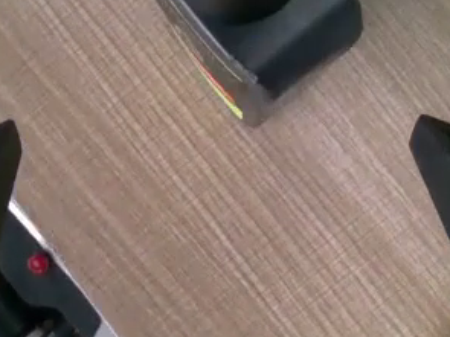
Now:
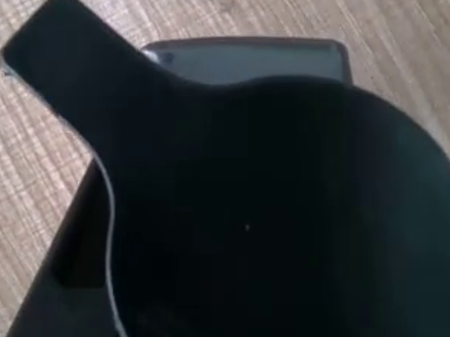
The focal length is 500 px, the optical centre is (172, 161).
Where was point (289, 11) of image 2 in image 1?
out of view
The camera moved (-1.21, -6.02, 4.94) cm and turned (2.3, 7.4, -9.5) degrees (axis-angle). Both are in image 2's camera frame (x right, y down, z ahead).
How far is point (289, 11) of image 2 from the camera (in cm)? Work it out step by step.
Same point in image 1: out of view, so can't triangulate
Depth by eye ≈ 17.6 cm
